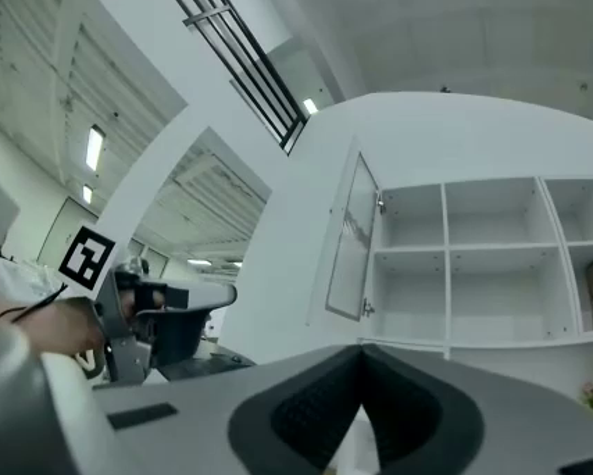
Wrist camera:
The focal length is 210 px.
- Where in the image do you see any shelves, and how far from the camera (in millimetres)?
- (495,256), 507 mm
